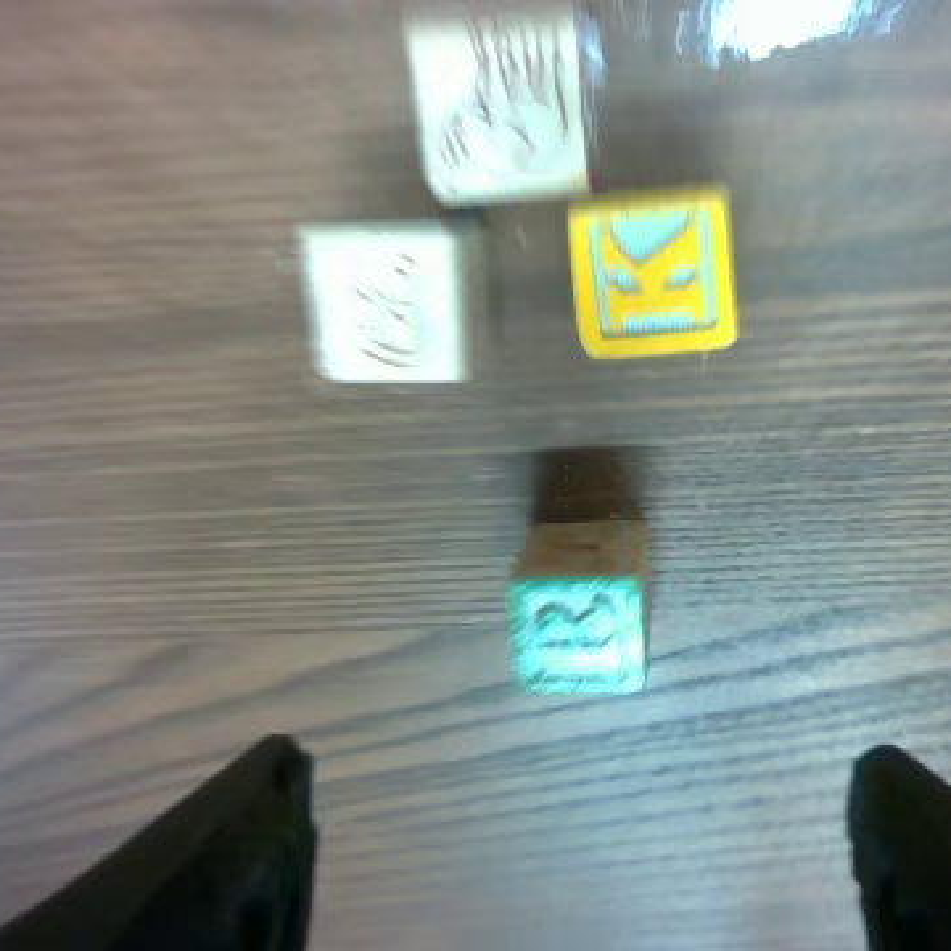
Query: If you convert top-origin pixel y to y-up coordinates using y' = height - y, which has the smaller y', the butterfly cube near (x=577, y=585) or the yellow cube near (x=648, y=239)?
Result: the butterfly cube
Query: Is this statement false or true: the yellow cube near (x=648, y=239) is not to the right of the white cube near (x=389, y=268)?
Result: false
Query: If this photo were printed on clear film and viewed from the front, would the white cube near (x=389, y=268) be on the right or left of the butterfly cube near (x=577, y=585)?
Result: left
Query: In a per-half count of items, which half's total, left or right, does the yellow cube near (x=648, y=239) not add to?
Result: left
